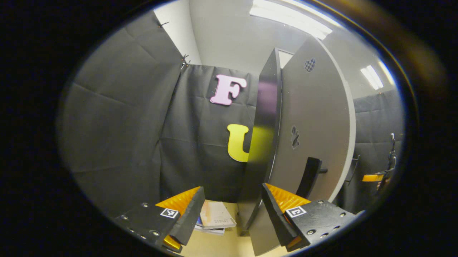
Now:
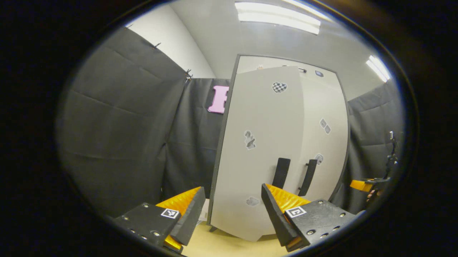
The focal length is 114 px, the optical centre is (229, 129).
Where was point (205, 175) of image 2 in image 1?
[210, 173]
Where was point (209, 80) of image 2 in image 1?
[210, 68]
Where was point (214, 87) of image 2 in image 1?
[217, 76]
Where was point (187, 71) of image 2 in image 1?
[184, 56]
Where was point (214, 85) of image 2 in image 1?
[217, 73]
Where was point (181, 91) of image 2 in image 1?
[177, 78]
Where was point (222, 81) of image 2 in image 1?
[225, 70]
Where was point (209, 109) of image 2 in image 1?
[211, 100]
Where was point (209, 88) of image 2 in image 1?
[211, 77]
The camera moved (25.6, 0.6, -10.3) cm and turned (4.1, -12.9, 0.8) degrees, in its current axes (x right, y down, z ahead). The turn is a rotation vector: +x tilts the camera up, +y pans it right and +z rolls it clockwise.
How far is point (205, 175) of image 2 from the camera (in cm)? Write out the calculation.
Same point in image 1: (210, 173)
Lens distortion: too large to triangulate
Depth: about 94.9 cm
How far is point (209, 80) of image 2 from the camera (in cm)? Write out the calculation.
Same point in image 1: (210, 68)
Lens distortion: too large to triangulate
Depth: about 117.0 cm
